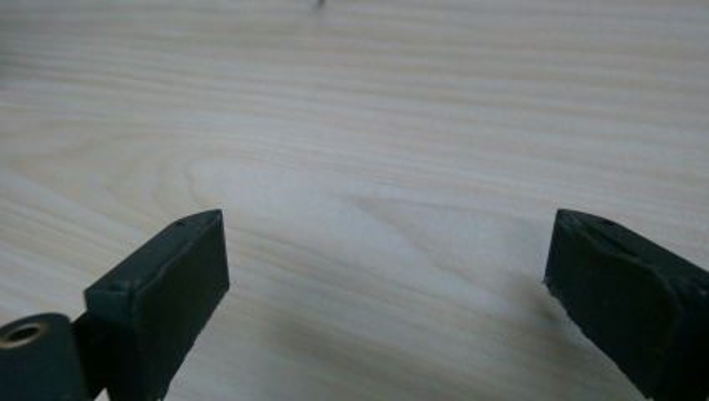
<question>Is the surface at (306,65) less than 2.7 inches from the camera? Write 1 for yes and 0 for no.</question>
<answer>0</answer>
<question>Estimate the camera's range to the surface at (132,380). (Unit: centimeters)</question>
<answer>5.8 centimeters.</answer>
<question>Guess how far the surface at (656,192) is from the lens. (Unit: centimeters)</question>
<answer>11.6 centimeters.</answer>
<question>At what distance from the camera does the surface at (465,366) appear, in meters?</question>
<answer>0.099 meters.</answer>
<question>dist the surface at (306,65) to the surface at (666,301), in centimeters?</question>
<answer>15.3 centimeters.</answer>
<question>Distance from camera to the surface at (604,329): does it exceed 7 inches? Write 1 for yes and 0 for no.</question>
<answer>0</answer>
